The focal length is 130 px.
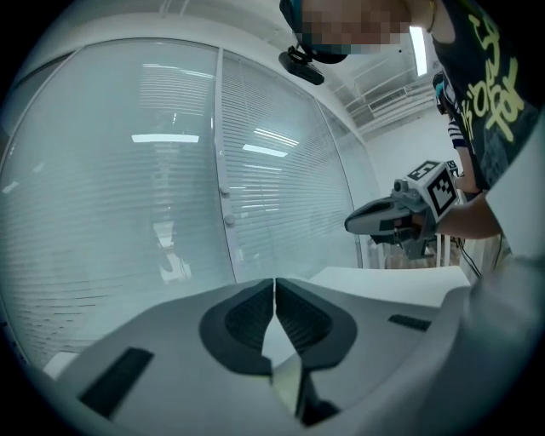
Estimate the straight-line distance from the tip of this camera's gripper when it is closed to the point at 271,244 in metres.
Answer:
0.427

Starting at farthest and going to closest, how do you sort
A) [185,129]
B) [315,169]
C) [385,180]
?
[385,180] > [315,169] > [185,129]

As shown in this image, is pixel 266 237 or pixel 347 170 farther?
pixel 347 170

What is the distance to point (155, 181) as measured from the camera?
0.320 m

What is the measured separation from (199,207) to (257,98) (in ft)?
2.406

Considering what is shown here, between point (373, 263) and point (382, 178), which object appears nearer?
point (373, 263)

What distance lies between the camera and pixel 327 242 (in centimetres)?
75.6

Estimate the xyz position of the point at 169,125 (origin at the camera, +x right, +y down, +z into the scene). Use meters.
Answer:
(-0.395, -0.344, 0.349)

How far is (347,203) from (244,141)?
92.8 cm

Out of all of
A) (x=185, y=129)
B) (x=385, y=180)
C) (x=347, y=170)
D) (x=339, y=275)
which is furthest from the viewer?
(x=385, y=180)

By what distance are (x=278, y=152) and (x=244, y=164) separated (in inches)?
8.55

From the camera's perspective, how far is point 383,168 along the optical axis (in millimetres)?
2302

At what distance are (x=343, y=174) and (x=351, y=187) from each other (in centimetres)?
14.4

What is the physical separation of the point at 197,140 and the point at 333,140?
116.7 centimetres

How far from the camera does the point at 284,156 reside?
65.4 centimetres

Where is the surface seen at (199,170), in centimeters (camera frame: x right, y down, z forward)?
(-26.4, -16.1, 40.9)

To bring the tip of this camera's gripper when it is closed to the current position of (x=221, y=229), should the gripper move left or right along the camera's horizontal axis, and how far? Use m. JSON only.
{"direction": "left", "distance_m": 0.189}

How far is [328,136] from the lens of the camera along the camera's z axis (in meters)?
1.016

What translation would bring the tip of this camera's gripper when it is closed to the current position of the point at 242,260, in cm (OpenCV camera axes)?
(-12.3, 11.0, 33.9)

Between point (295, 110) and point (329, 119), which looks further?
point (329, 119)

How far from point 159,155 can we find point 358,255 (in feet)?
4.801

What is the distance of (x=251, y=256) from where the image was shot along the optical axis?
0.473 meters

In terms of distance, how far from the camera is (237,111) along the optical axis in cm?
52.2

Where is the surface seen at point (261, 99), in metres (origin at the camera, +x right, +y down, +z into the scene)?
(-0.077, -0.719, 0.628)

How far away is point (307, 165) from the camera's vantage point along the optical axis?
0.755m

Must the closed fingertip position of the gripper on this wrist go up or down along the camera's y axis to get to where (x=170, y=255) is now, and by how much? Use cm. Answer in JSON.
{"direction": "down", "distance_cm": 6.9}

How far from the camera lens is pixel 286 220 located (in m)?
0.596
